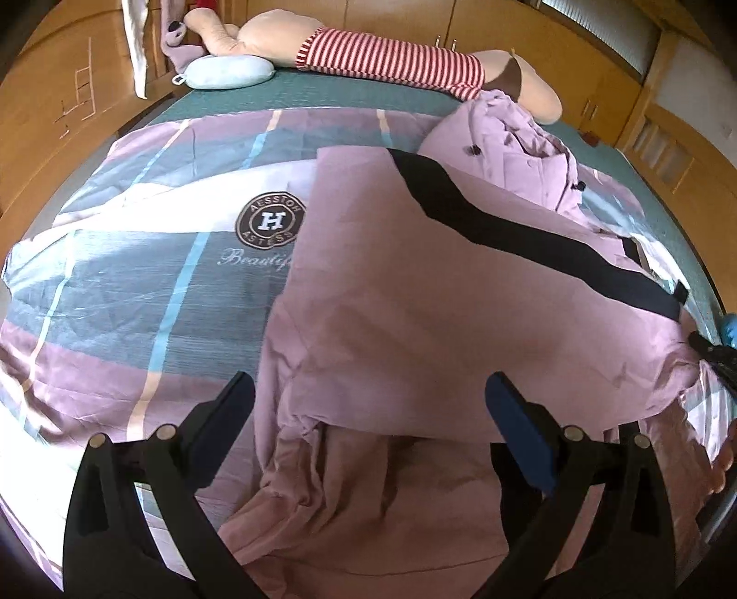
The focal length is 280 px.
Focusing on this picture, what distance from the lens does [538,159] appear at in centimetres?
32.8

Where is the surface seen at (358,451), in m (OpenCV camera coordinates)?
(-0.005, 0.084, 0.132)

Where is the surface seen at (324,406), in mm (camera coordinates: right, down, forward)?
(-24, 61, 141)

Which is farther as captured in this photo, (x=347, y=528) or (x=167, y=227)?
(x=167, y=227)

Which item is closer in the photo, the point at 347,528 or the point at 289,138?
the point at 347,528

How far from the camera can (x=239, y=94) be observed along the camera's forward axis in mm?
542

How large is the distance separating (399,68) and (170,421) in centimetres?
89.7

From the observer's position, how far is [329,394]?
143mm

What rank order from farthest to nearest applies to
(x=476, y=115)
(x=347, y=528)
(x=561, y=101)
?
(x=561, y=101), (x=476, y=115), (x=347, y=528)

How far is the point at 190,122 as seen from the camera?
42.2 cm

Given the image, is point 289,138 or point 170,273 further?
point 289,138

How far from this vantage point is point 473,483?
5.34 inches

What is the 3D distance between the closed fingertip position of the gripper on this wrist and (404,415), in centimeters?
3.5

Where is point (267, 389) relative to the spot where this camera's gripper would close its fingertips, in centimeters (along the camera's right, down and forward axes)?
(-5.7, 2.0, 1.7)

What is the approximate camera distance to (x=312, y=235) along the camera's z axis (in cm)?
19.9

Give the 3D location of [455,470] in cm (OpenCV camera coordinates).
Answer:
(5.2, 10.7, 14.0)

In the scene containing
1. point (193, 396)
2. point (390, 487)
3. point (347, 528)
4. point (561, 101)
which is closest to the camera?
point (347, 528)

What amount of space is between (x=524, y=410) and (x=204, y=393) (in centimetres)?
20.0

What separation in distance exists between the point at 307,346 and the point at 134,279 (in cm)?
22.0

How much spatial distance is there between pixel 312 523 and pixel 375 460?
4.9cm

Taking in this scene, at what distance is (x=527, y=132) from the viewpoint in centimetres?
42.8

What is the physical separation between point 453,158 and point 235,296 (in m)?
0.297

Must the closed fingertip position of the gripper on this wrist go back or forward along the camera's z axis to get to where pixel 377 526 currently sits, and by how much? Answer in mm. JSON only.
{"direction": "back", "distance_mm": 21}

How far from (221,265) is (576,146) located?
113.6 centimetres

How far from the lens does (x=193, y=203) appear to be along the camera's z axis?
25.9 centimetres

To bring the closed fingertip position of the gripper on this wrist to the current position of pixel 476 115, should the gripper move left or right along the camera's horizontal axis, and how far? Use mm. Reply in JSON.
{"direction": "right", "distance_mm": 155}

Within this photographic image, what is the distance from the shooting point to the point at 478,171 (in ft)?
1.027
